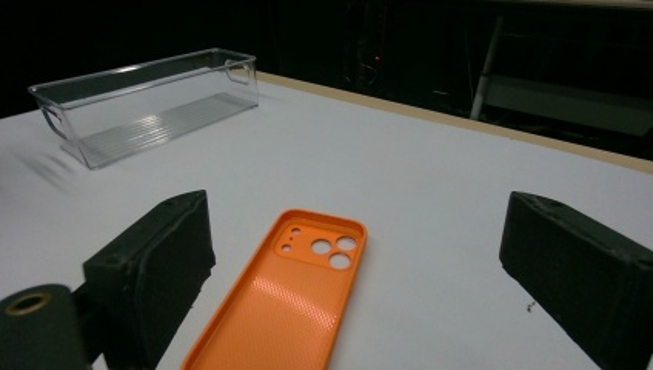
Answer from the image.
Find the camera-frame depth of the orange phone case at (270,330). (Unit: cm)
About 20.5 cm from the camera.
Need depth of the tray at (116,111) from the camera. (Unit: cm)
It's roughly 36.7 cm from the lens.
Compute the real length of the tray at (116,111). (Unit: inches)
Looks like 10.0 in.
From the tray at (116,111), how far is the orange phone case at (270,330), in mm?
That's roughly 306 mm.
